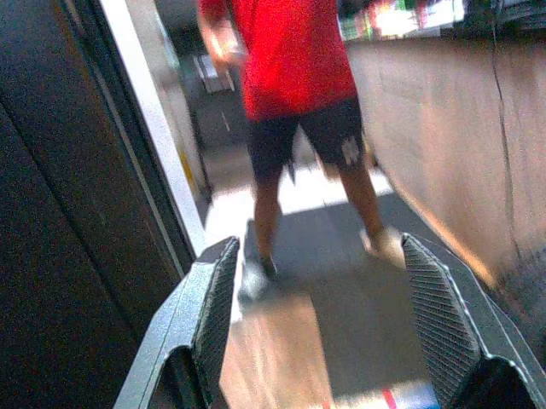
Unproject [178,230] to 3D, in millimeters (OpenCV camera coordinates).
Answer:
(-309, 85, 1113)

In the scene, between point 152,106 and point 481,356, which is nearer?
point 481,356

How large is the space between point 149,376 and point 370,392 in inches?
41.31

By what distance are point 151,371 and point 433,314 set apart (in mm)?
68

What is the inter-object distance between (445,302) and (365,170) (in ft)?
4.154

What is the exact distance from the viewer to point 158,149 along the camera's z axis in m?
1.063

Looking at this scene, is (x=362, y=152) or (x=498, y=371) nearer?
(x=498, y=371)

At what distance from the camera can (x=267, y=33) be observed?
101.4cm

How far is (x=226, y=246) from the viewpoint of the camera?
0.332 feet

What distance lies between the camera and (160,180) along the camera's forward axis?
1045mm

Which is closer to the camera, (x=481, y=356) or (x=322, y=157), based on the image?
(x=481, y=356)

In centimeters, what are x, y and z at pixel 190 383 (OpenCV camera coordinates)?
(-1.8, 3.8, 7.4)

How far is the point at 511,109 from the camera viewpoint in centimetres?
92.4

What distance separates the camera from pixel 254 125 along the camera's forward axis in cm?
116.1

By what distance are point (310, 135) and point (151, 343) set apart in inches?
45.37

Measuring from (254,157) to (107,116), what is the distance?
0.496 metres

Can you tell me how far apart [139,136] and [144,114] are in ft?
0.251

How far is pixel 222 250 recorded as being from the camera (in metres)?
0.099

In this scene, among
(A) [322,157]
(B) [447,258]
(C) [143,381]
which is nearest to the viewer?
(C) [143,381]

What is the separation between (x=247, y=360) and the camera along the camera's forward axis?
1109mm

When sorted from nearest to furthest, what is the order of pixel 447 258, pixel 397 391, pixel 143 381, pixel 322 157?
pixel 143 381
pixel 447 258
pixel 397 391
pixel 322 157

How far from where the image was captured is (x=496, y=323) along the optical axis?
7.3 centimetres

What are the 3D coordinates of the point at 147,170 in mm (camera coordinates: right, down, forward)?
(-373, -97, 1014)
